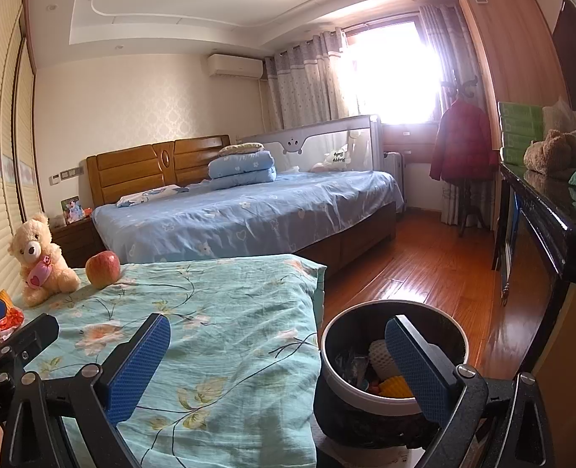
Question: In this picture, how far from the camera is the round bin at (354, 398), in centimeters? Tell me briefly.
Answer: The estimated depth of the round bin at (354, 398) from the camera is 22 centimeters.

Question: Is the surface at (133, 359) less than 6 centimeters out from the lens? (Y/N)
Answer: N.

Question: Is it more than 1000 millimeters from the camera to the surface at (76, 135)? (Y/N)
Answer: Y.

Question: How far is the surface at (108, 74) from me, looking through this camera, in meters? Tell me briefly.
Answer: The surface at (108, 74) has a depth from the camera of 1.92 meters.

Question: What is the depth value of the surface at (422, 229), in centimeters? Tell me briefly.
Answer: Measured from the camera, the surface at (422, 229) is 207 centimeters away.

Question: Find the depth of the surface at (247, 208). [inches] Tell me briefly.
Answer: In this image, the depth of the surface at (247, 208) is roughly 37 inches.

